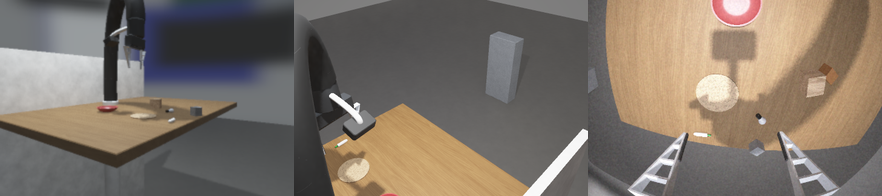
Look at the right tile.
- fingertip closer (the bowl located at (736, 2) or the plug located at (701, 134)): the bowl
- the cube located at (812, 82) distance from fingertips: 8 in
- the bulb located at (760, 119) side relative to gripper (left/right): right
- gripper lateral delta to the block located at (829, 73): right by 8 in
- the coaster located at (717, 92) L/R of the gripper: left
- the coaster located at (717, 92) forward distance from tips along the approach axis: 7 in
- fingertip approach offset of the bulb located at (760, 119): 6 in
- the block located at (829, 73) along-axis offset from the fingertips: 6 in
